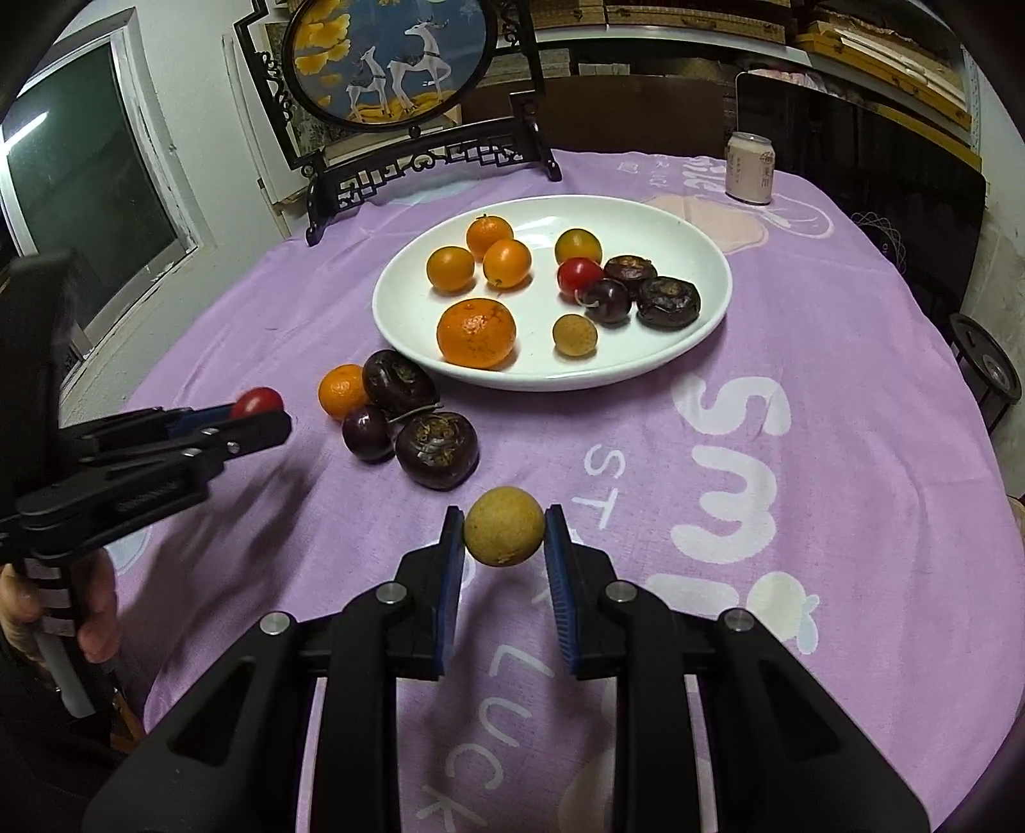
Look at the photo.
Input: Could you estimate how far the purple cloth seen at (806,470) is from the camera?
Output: 0.16 m.
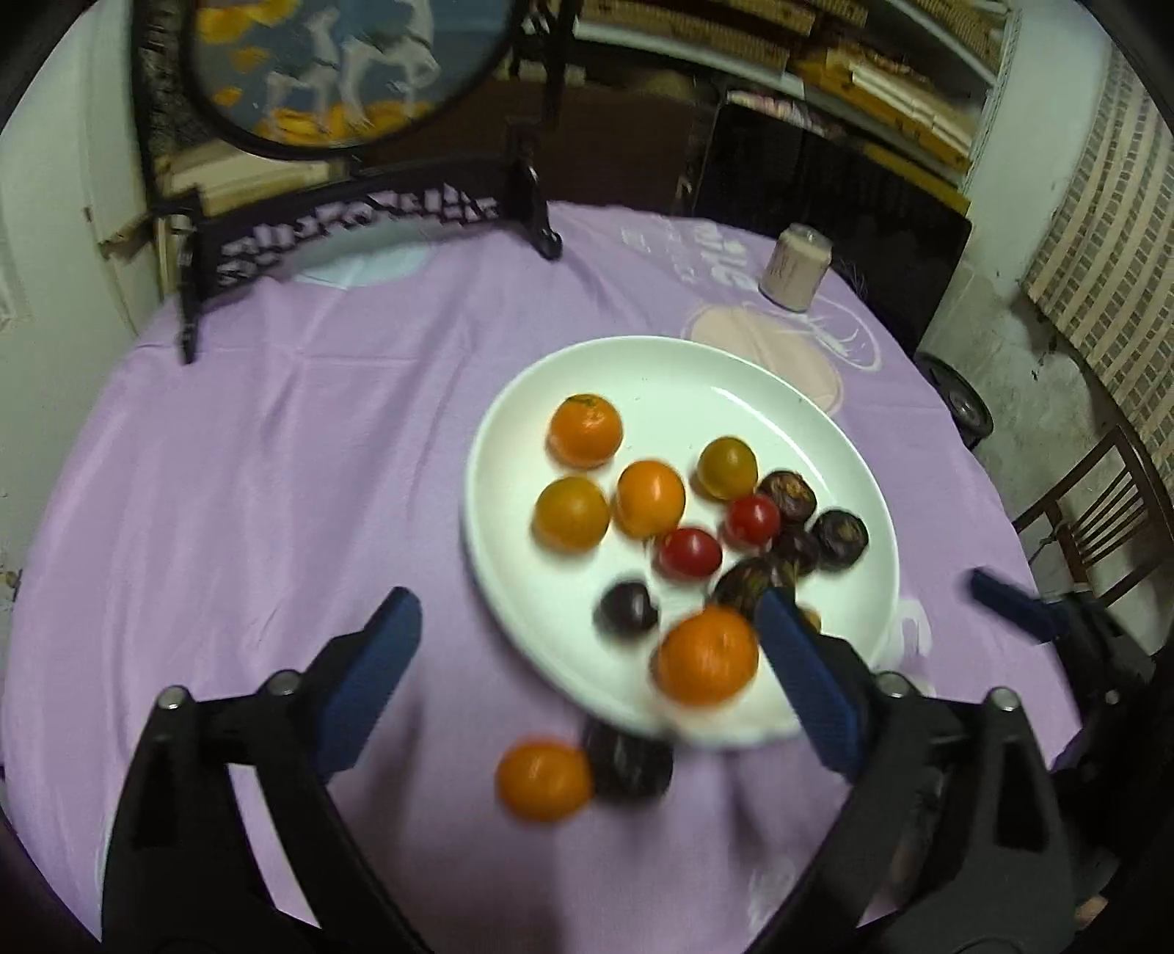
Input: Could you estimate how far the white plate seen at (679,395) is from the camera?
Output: 0.31 m.
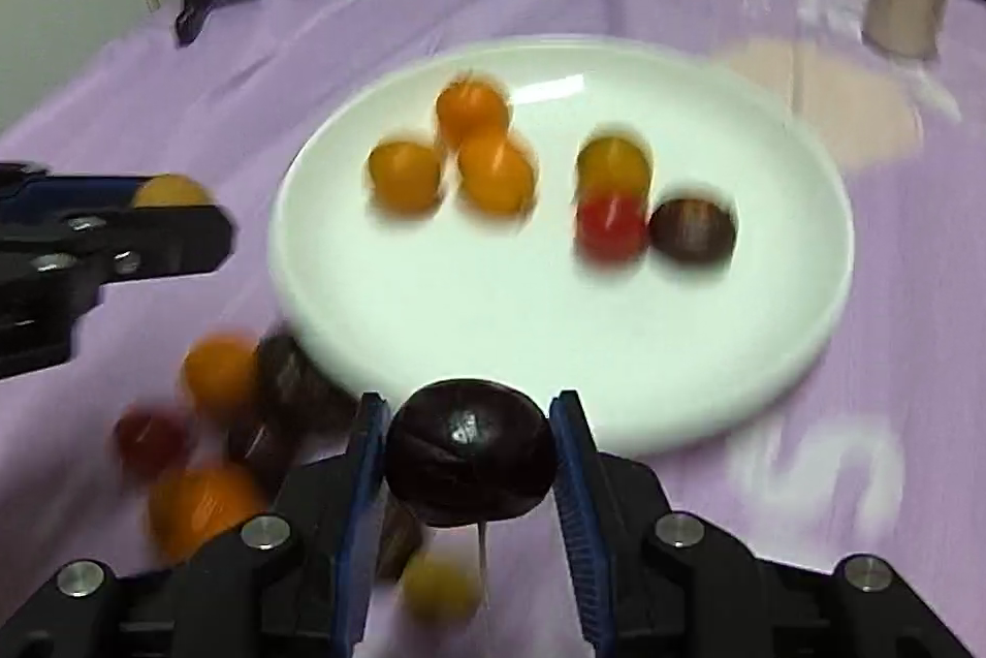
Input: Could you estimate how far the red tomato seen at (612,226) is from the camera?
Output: 0.26 m.
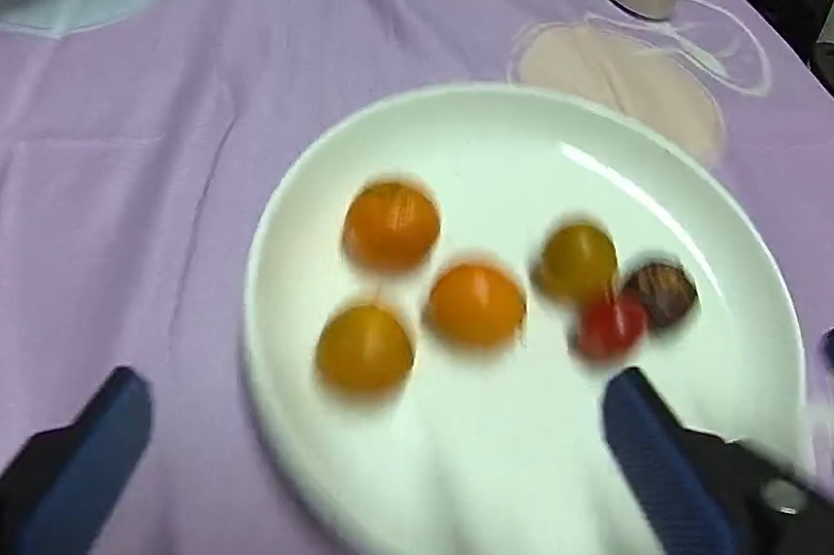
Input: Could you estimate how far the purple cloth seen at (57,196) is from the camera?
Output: 0.28 m.
